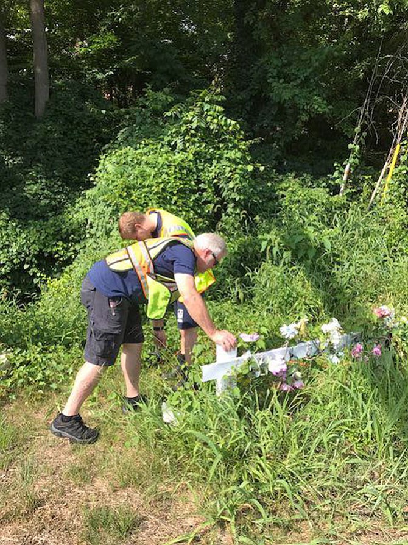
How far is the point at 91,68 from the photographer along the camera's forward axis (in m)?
11.0

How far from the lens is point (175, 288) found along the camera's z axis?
2.80 m

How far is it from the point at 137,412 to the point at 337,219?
13.6ft

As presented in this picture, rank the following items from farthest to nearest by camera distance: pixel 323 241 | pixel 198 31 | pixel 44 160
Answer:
pixel 198 31
pixel 44 160
pixel 323 241

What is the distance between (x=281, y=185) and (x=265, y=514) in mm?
5863

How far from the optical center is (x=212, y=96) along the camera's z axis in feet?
23.2

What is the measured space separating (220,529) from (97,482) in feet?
2.50

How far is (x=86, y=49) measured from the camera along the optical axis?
10484mm

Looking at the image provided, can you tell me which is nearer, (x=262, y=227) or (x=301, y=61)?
(x=262, y=227)

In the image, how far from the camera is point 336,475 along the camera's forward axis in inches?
96.7

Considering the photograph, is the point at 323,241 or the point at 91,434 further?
the point at 323,241

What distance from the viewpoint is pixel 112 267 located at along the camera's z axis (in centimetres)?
276

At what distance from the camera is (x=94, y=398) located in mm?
3338

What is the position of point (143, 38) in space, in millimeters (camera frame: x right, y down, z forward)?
(-1289, -4980, 9719)

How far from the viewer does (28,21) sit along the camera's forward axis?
38.3ft

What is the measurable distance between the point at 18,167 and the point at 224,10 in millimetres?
5776

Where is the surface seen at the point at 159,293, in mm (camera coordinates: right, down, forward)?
(-265, 124, 2707)

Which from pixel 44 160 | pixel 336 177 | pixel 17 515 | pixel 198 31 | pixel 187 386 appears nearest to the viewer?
pixel 17 515

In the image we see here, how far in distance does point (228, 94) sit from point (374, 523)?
28.4ft

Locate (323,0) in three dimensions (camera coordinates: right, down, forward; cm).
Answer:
(223, -507, 853)

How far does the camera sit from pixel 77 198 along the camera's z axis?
26.7 feet

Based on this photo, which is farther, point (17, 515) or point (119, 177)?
point (119, 177)

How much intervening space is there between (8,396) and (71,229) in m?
4.38
